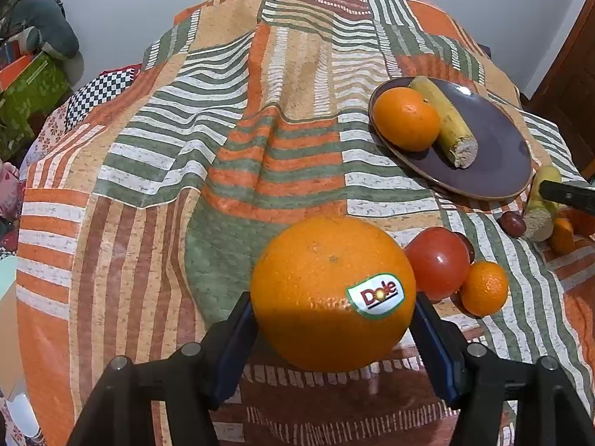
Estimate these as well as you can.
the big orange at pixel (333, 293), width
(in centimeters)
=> 6.3 centimeters.
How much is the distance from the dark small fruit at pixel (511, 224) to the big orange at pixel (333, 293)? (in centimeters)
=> 19.1 centimeters.
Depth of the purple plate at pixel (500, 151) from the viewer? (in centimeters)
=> 25.4 centimeters.
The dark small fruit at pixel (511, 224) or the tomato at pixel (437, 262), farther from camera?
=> The dark small fruit.
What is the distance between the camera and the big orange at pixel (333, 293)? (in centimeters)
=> 8.5 centimeters.
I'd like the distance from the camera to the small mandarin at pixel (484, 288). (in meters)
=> 0.145 meters.
